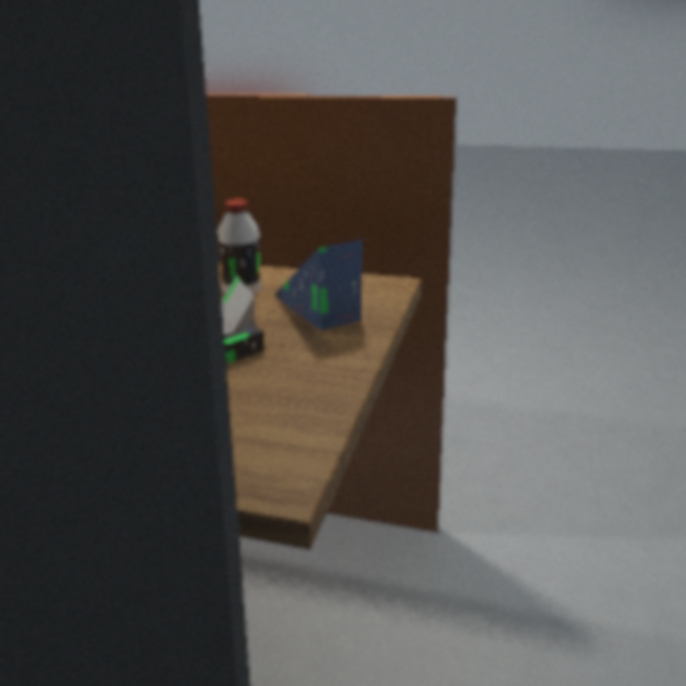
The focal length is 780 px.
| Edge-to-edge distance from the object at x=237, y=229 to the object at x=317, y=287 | 2.5 centimetres |
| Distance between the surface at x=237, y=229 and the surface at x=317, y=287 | 16.9 centimetres |
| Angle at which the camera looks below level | 26° |
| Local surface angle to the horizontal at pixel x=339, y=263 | 90° |
